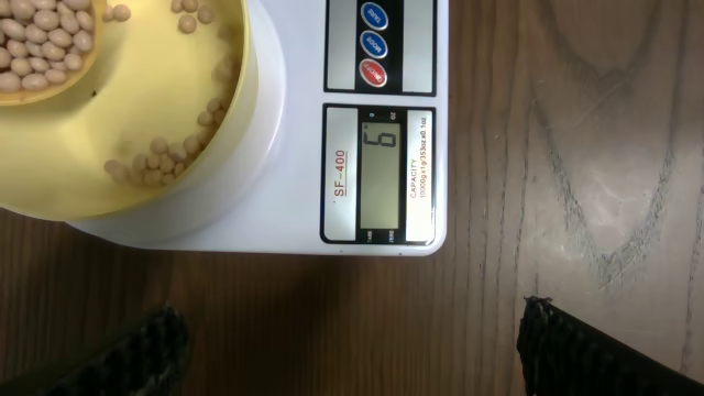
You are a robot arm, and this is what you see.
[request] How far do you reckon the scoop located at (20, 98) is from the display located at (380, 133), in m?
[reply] 0.150 meters
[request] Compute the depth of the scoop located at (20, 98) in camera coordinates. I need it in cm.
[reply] 14.2 centimeters
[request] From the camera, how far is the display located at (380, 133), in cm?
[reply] 17.6 centimeters
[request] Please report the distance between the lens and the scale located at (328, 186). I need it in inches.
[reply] 6.8 inches
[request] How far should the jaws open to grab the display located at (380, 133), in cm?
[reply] 1.8 centimeters
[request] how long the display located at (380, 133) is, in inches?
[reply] 2.0 inches
